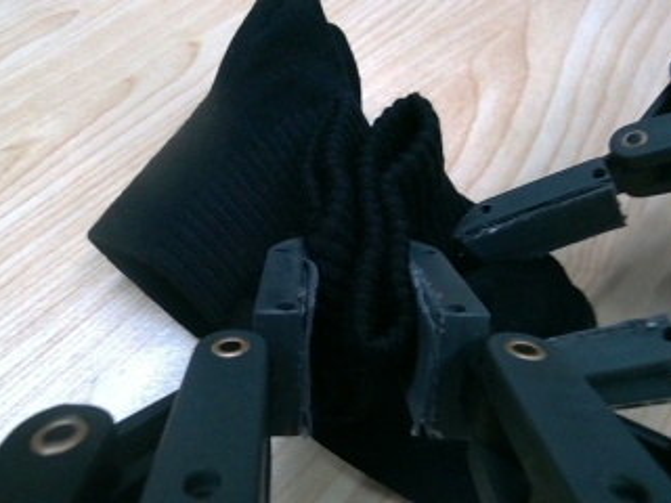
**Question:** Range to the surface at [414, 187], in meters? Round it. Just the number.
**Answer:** 0.10

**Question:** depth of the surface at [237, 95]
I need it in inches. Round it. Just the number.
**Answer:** 4

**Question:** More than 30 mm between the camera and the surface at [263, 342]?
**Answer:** yes

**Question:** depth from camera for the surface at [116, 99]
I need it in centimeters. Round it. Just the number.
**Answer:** 17

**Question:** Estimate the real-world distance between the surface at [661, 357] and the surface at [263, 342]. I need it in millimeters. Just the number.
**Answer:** 77

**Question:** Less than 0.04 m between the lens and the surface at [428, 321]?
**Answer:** no

